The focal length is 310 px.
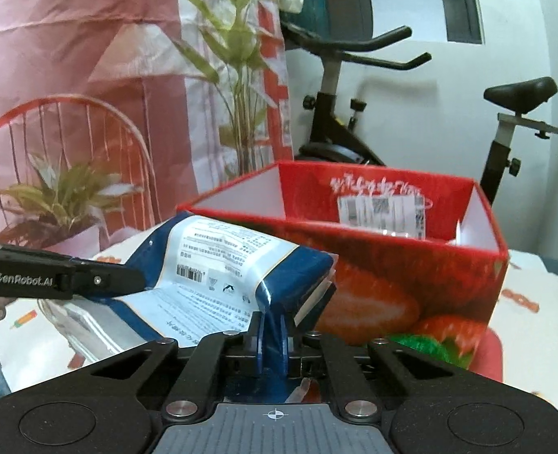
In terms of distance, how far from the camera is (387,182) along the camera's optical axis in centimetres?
40.1

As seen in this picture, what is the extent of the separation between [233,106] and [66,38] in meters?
0.451

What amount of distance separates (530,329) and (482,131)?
3.031 feet

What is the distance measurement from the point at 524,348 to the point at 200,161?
2.276 ft

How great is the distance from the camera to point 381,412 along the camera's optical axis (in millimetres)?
55

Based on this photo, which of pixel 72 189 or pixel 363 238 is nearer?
pixel 363 238

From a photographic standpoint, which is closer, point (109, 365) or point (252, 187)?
point (109, 365)

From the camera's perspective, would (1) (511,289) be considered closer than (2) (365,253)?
No

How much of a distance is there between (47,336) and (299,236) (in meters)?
0.345

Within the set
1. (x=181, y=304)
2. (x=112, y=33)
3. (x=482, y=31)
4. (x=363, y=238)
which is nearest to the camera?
(x=181, y=304)

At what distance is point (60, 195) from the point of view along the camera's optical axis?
420mm

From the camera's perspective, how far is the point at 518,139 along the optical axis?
0.827 meters

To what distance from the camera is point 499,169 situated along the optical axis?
694 mm

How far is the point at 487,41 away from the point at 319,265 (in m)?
1.174

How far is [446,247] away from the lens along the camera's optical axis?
0.600ft

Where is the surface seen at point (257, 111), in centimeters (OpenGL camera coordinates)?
(-5.9, 31.8, -79.8)

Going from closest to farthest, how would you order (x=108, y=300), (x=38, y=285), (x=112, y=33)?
(x=38, y=285) → (x=108, y=300) → (x=112, y=33)

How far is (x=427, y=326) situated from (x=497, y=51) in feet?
3.677

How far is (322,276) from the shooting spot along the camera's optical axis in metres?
0.170

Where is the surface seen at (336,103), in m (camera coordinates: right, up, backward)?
(0.237, 0.512, -1.177)

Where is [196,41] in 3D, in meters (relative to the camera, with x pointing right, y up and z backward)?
(-0.184, 0.429, -0.587)

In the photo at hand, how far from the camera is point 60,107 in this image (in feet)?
1.259

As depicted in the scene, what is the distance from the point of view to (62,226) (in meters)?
0.430
